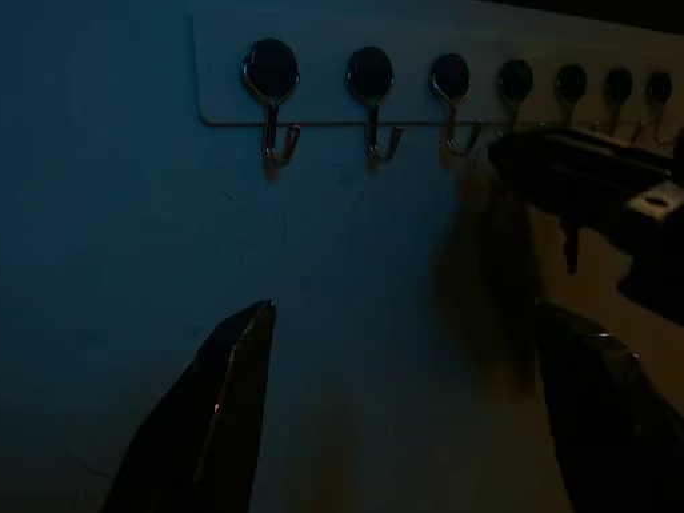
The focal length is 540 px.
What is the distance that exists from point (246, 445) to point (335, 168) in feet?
0.489

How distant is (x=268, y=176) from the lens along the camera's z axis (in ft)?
0.676

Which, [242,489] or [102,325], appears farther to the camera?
[102,325]

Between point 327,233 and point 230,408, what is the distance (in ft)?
0.481

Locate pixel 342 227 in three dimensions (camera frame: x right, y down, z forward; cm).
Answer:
(0.0, -1.3, 22.7)

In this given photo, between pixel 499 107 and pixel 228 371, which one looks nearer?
pixel 228 371

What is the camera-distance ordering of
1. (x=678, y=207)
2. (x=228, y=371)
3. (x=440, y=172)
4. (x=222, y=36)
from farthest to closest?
(x=440, y=172)
(x=222, y=36)
(x=678, y=207)
(x=228, y=371)

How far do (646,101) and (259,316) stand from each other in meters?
0.320

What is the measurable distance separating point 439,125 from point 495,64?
4.7 centimetres

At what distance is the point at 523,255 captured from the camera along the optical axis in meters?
0.285

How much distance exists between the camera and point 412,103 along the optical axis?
23.7 centimetres

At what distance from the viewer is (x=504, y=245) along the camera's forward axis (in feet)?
0.909

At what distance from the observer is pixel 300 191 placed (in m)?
0.214

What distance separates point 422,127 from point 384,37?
42 mm

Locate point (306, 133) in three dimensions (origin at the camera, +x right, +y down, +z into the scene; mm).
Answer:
(-14, -49, 212)

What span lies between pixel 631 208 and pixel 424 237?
0.110 meters

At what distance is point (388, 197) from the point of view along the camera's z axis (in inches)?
9.34

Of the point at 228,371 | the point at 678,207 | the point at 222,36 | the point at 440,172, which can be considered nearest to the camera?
the point at 228,371

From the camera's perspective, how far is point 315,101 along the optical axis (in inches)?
8.30

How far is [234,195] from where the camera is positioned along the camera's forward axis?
20.0 cm

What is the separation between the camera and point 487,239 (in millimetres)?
271

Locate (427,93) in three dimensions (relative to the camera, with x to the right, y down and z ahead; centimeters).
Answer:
(3.9, -7.4, 24.0)

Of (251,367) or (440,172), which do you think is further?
(440,172)
